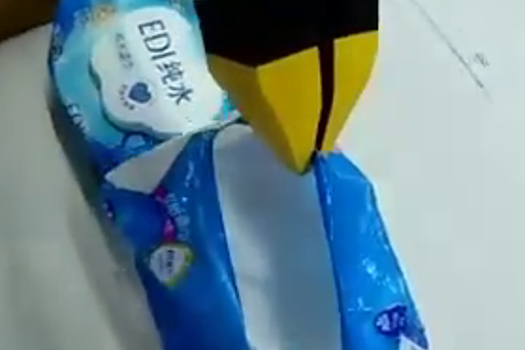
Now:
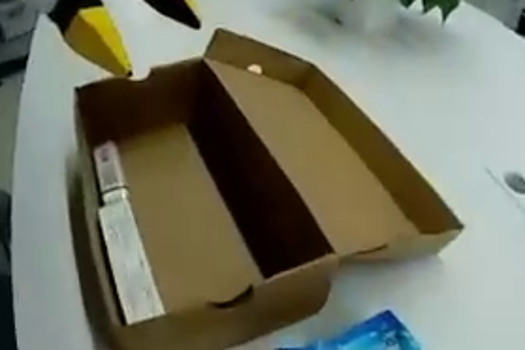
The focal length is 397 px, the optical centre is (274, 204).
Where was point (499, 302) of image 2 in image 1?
hidden
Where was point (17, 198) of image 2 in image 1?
out of view
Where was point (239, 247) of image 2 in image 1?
out of view
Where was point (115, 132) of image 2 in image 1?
out of view
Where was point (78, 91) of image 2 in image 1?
out of view
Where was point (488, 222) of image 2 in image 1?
out of view
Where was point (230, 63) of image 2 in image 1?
out of view
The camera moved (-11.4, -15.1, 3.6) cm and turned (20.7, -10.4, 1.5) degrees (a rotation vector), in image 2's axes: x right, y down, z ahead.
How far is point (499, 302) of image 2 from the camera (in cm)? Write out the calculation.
In image 1: hidden, so can't triangulate
Depth ≈ 34.0 cm
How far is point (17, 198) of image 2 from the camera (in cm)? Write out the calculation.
In image 1: out of view, so can't triangulate
Depth ≈ 38.3 cm
